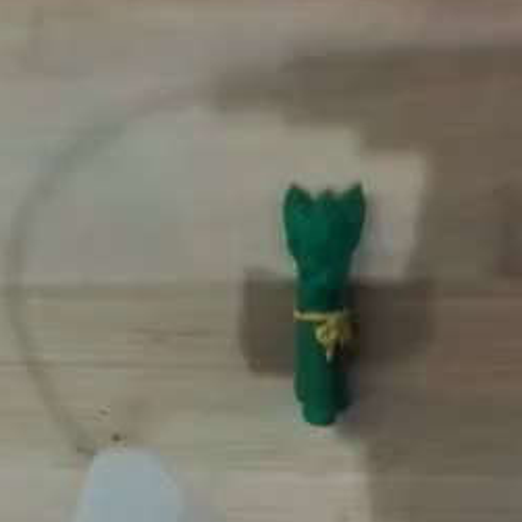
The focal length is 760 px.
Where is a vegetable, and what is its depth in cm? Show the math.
Pixel: (325, 302)
Endpoints: (325, 190), (325, 425)
Size in the image = 425 − 190 = 235 px
True size ≈ 9.8 cm
Depth = focal length × true size / size in the image = 760 × 9.8 / 235 = 31.7 cm
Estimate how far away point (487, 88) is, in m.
0.315
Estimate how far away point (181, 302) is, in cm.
34.8
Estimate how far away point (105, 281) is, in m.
0.350
